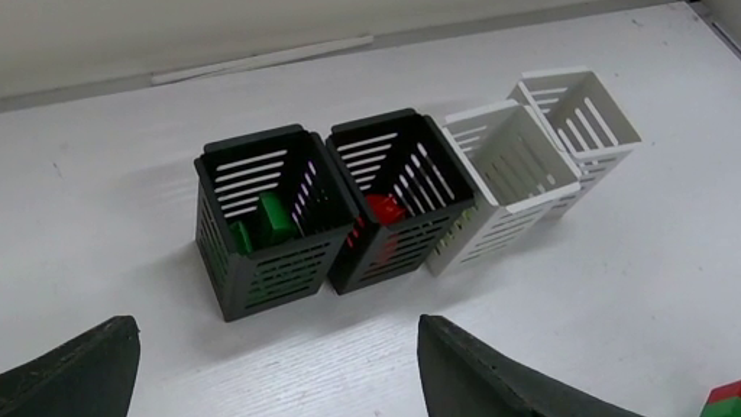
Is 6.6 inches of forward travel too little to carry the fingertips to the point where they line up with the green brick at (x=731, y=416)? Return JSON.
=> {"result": false}
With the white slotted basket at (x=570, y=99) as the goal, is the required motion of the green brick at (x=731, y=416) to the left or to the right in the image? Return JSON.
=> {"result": "left"}
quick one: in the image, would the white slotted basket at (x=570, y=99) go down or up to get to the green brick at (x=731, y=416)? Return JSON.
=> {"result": "down"}
